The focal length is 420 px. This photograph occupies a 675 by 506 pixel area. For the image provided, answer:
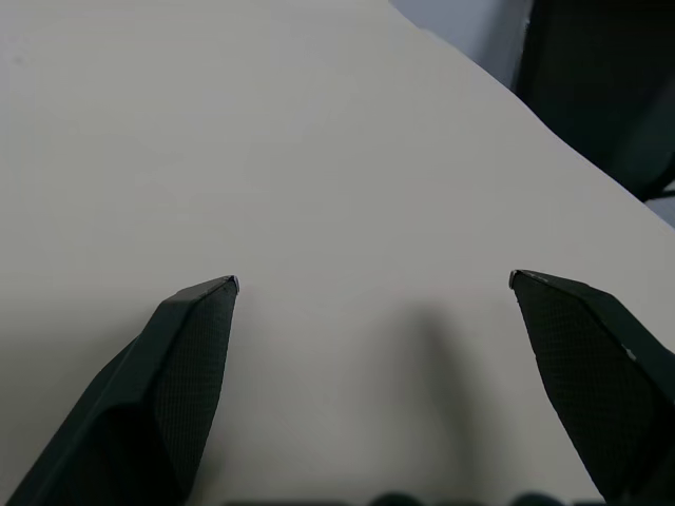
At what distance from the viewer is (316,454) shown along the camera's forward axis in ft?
0.293

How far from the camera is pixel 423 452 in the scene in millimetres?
94

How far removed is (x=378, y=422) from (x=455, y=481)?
20 millimetres

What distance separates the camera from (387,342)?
112mm

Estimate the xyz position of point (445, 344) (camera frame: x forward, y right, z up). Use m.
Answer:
(0.117, 0.032, -0.026)

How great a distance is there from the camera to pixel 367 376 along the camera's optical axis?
104 millimetres

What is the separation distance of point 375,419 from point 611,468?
0.047 m

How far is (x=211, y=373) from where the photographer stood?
82 millimetres

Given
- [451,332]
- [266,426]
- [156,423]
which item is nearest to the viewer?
[156,423]

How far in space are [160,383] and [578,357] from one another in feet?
0.234

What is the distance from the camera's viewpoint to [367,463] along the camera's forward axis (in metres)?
0.091

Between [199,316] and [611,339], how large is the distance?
0.231 feet

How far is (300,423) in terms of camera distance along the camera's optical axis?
0.306 feet

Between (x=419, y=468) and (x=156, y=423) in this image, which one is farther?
(x=419, y=468)

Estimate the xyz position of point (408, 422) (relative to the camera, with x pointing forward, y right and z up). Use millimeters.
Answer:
(99, 18, -41)

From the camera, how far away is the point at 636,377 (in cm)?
6.2

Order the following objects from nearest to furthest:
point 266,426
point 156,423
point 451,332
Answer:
point 156,423
point 266,426
point 451,332

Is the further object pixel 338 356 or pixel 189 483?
pixel 338 356

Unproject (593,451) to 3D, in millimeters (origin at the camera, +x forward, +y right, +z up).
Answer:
(71, 45, -35)

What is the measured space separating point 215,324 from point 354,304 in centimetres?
4.5

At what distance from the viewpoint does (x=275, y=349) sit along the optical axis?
0.102m

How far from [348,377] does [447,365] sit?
0.095ft
